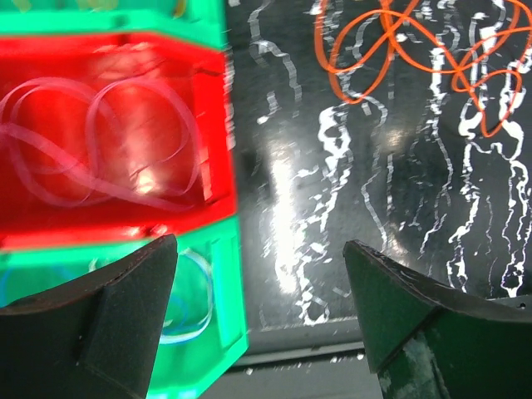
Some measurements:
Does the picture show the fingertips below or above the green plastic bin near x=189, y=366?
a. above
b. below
a.
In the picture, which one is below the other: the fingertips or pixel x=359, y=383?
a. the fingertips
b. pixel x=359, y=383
b.
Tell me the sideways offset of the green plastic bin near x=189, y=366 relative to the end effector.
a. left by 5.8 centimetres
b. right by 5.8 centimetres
a.
